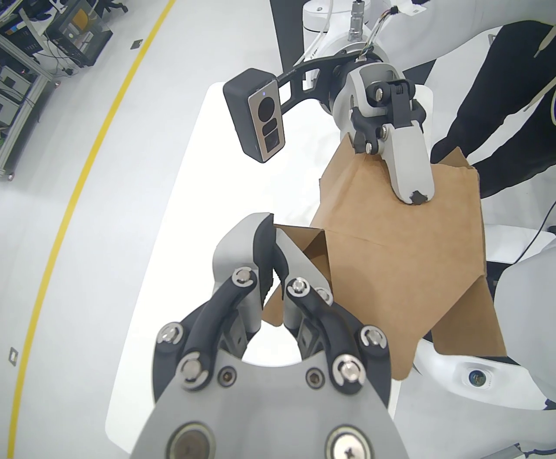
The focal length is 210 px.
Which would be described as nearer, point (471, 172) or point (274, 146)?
point (471, 172)

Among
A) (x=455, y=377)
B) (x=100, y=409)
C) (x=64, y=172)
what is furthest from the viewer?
(x=64, y=172)

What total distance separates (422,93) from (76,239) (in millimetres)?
2087

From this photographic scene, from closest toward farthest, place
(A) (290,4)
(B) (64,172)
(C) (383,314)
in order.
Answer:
1. (C) (383,314)
2. (A) (290,4)
3. (B) (64,172)

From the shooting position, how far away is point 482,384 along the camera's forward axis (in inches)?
21.57

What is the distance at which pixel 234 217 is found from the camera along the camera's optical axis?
0.497 metres

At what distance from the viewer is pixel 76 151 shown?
1656 mm

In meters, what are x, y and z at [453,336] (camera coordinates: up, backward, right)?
(-0.055, -0.104, 0.097)

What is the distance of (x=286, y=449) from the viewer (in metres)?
0.049

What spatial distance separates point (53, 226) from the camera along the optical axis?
5.041 ft

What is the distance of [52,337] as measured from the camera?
52.86 inches

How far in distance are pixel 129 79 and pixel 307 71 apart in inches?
90.49

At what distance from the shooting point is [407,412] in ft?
2.795

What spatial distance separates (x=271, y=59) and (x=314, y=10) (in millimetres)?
1600

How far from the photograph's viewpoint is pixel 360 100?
14.4 centimetres

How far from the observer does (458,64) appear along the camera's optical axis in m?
1.157

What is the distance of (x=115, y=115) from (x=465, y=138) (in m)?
2.318

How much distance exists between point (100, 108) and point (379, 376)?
2.515m

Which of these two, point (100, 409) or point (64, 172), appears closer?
point (100, 409)

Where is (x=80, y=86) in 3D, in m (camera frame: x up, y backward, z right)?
(1.431, -1.867, -1.885)

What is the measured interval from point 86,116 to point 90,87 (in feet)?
1.206

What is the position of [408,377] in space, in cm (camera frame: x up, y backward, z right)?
(-65.2, -87.9, 61.4)

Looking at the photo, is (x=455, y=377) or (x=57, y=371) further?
(x=57, y=371)
